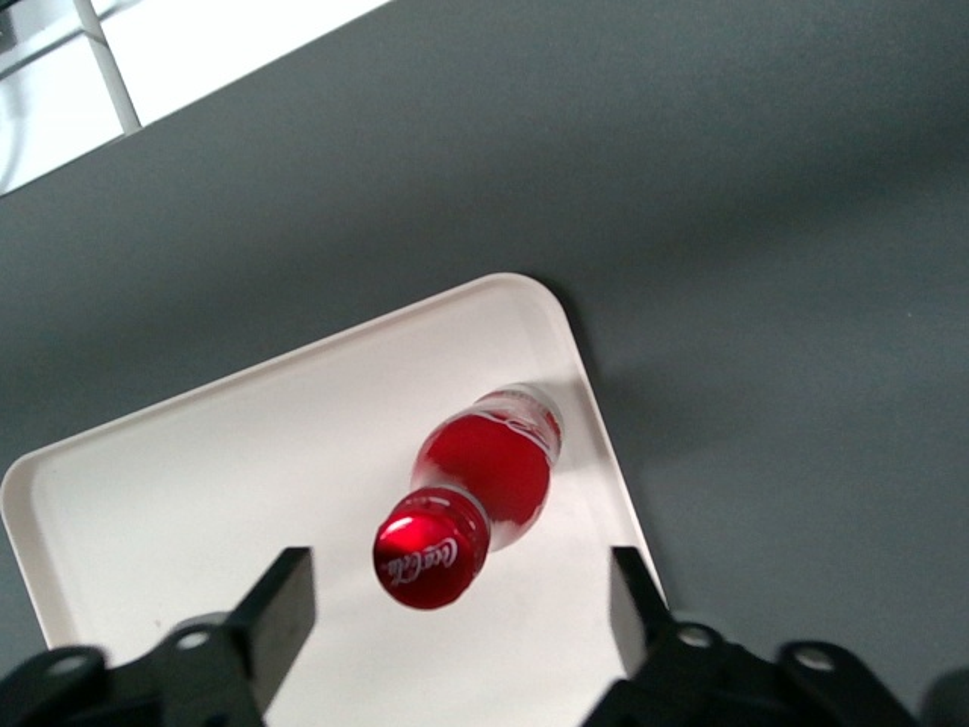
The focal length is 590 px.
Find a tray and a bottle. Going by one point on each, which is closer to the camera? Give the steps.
Tray: pixel (143, 521), depth: about 35.5 cm
Bottle: pixel (482, 468), depth: about 19.2 cm
Compare the depths: 19.2 < 35.5
Closer: bottle
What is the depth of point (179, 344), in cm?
34.7
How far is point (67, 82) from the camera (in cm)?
34.3
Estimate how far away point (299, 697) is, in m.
0.350
